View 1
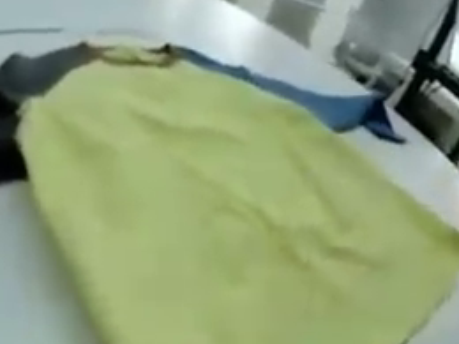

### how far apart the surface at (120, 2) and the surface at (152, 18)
11.0 cm

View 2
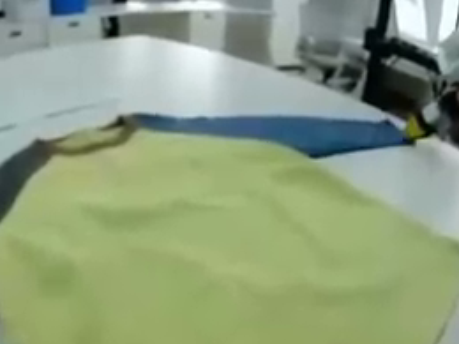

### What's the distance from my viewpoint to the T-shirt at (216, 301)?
22.5 cm

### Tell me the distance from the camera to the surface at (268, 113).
57.4 cm

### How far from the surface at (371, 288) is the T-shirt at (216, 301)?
12.0 cm

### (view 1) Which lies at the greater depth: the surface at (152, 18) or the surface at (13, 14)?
the surface at (152, 18)

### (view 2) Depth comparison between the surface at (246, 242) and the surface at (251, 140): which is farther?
the surface at (251, 140)

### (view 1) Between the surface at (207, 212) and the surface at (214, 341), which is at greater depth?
the surface at (207, 212)

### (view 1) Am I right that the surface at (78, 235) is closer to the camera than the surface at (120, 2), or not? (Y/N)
Y

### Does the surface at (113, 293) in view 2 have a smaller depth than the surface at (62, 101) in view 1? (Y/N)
Y

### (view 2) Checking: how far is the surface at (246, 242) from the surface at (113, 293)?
11.1 cm

